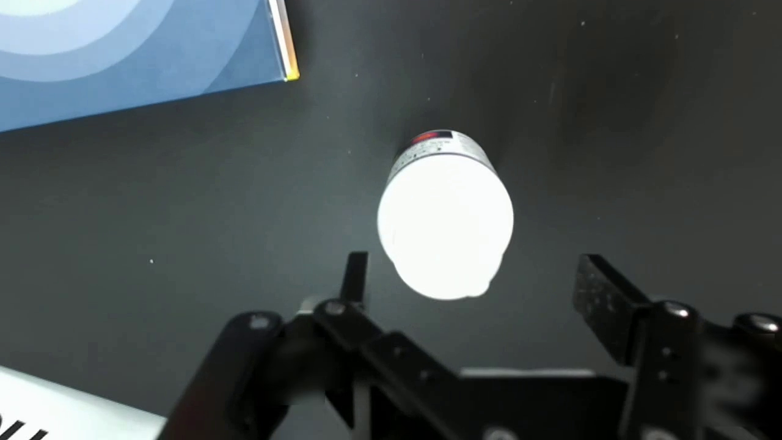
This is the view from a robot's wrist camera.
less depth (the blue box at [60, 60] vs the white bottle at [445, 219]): the white bottle
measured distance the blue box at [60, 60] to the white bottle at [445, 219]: 18 centimetres
